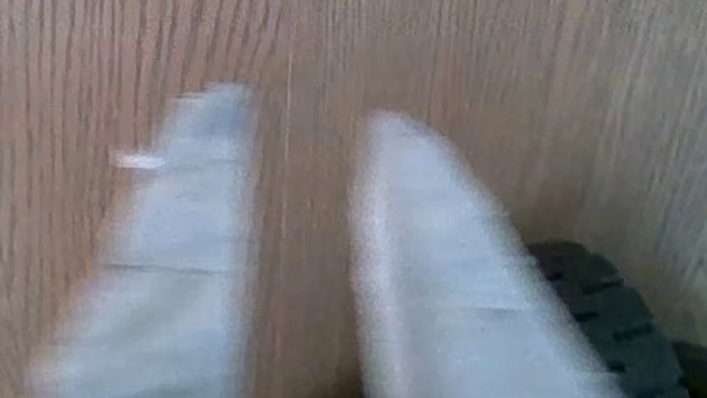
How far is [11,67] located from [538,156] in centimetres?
26.4

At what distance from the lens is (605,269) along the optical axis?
43.5 centimetres

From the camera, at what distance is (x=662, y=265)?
54.8 cm

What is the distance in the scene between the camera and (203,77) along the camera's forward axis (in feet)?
1.161

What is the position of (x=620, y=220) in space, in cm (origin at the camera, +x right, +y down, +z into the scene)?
(14.3, 1.1, 51.3)

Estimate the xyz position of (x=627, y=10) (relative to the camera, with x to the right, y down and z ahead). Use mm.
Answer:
(127, -89, 438)

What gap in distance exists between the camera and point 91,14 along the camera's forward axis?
32.0 cm

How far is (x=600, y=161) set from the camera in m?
0.483

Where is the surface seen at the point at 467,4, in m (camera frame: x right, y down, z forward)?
(0.049, -0.085, 0.396)

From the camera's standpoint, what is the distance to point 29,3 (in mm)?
308

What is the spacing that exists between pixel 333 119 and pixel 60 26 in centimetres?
12.7

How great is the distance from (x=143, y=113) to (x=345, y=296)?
15.0 centimetres

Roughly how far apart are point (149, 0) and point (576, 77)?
0.218 metres

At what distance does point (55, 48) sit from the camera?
320mm

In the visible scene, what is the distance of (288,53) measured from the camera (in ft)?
1.200

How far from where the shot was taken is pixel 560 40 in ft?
1.411
